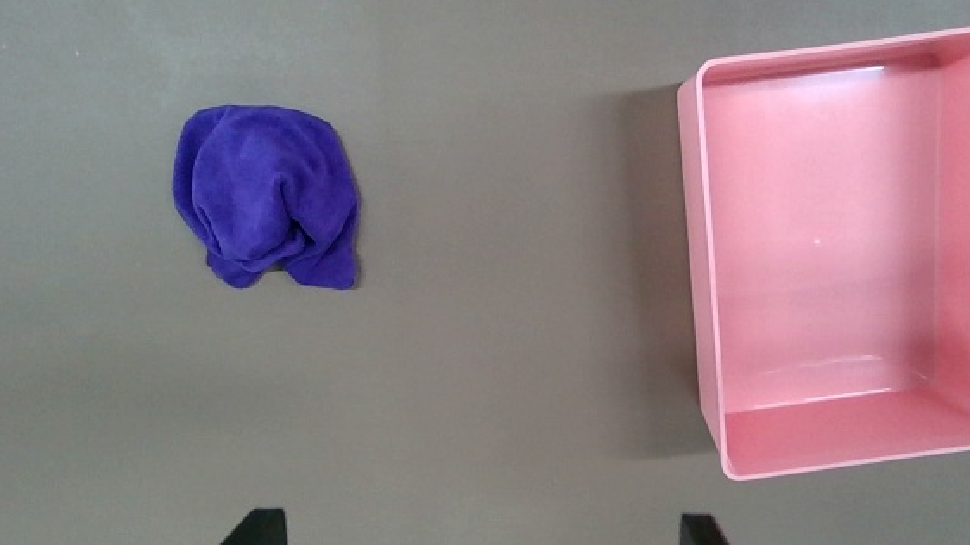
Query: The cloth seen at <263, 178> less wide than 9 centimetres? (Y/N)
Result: N.
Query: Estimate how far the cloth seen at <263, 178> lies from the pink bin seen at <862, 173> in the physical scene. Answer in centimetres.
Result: 49.7 centimetres.
